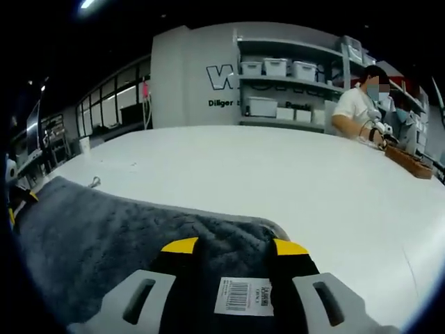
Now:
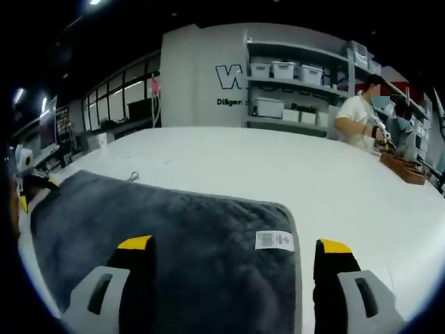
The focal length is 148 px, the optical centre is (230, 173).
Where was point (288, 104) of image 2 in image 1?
[282, 103]
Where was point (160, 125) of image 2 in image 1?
[151, 128]
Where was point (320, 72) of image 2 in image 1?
[313, 68]
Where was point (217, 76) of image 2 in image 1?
[208, 77]
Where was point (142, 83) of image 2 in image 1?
[134, 87]
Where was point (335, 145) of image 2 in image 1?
[336, 139]
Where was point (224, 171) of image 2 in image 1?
[196, 172]
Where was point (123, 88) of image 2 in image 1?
[115, 94]
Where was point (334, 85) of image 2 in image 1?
[329, 82]
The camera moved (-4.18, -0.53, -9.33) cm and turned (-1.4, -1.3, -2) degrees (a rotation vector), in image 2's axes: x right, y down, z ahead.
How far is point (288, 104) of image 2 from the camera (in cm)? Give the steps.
Same point in image 1: (282, 103)
Lens distortion: too large to triangulate
Estimated depth: about 217.9 cm
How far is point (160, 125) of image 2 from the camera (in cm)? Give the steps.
Same point in image 1: (151, 128)
Lens distortion: too large to triangulate
Estimated depth: about 259.8 cm
